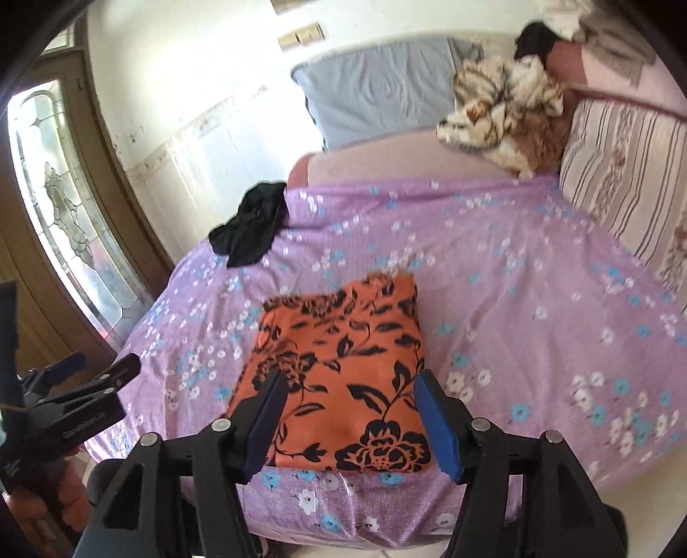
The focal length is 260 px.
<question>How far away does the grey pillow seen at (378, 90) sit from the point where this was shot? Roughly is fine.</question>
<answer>That's 64 cm.</answer>
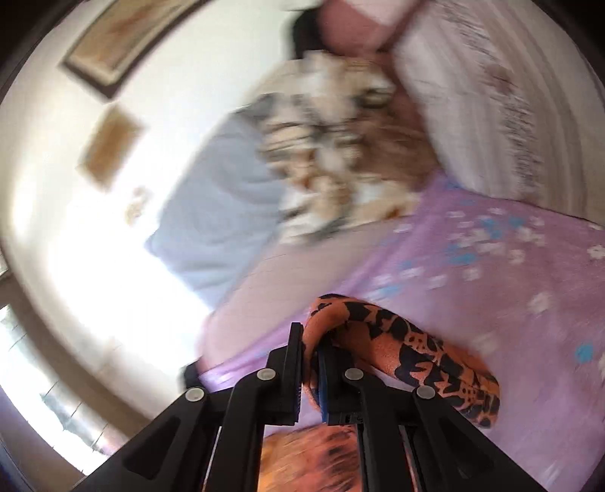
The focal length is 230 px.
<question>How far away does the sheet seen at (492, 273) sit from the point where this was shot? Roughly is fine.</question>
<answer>That's 23 cm.</answer>
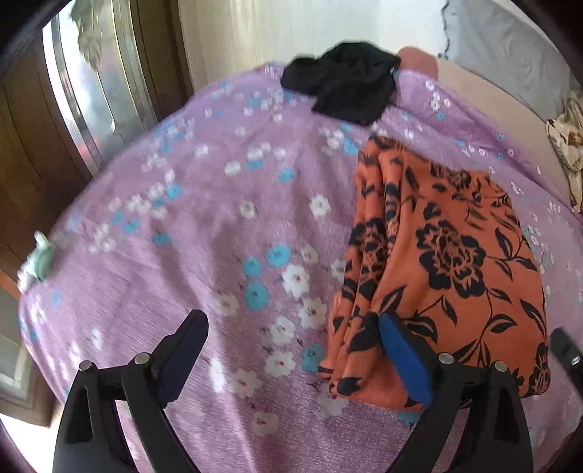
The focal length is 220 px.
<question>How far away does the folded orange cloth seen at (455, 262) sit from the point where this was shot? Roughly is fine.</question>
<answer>That's 14 cm.</answer>
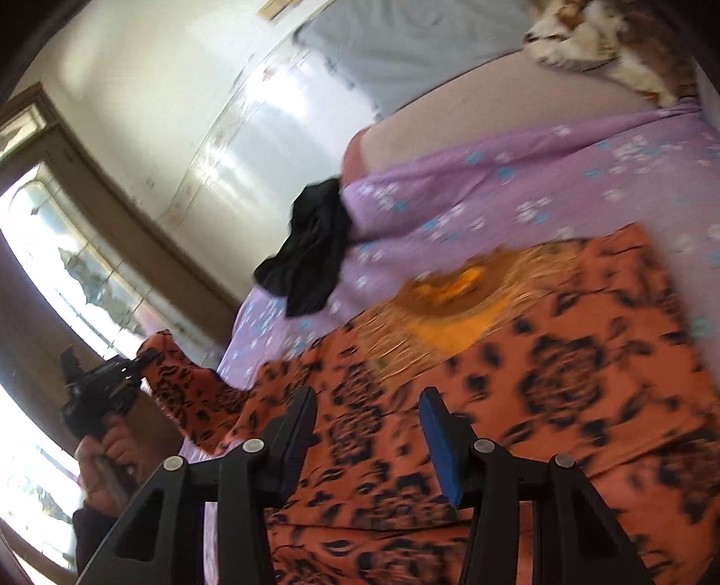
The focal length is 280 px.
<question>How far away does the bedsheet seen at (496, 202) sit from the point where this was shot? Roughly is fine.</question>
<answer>That's 38 cm.</answer>
